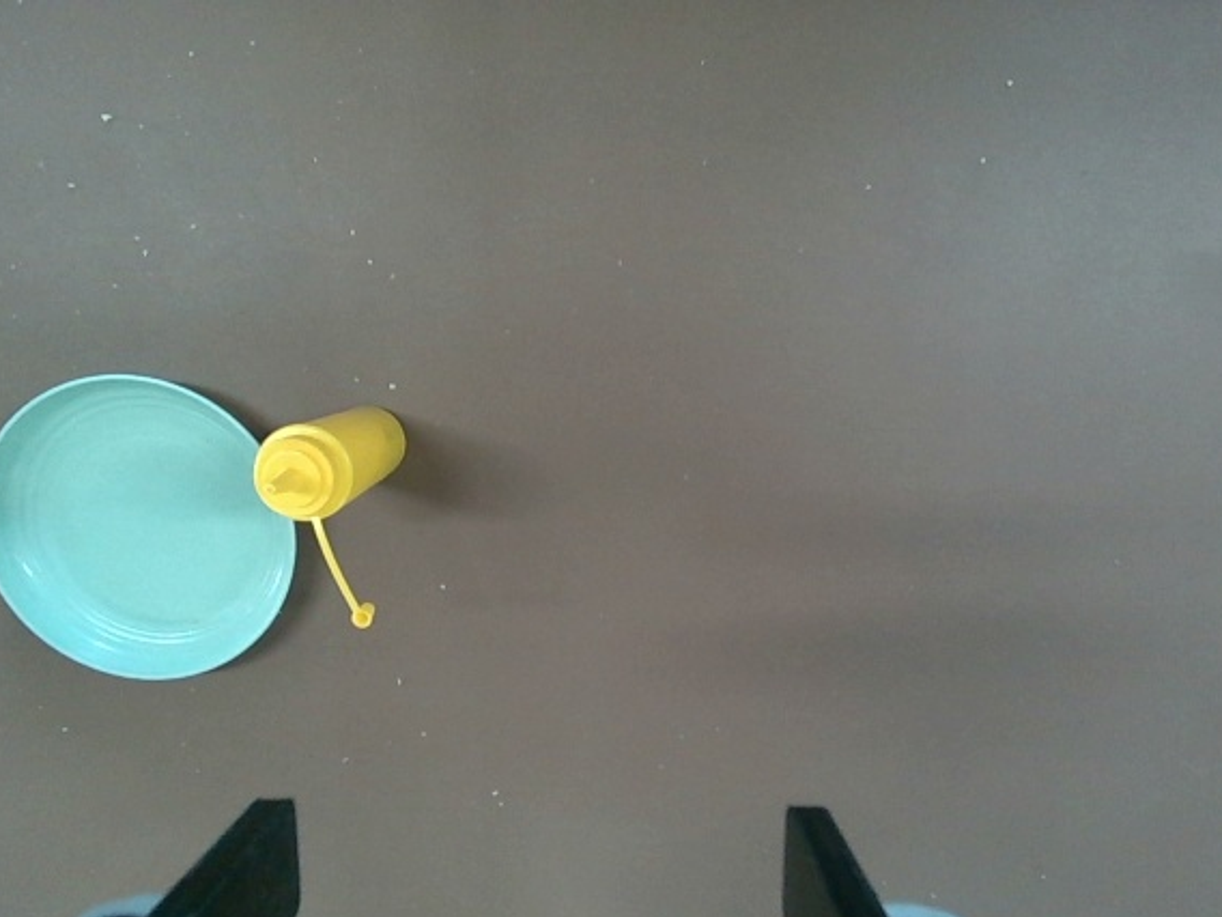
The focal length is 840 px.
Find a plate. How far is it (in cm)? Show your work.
Location: (136, 549)
Endpoints: (68, 384), (196, 673)
Size in pixels = √((196 − 68)² + (673 − 384)²) = 316 px
True size ≈ 19.8 cm
Distance from the camera = focal length × true size / size in pixels = 840 × 19.8 / 316 = 52.6 cm
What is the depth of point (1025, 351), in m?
0.537
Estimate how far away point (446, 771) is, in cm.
59.2
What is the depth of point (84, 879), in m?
0.604
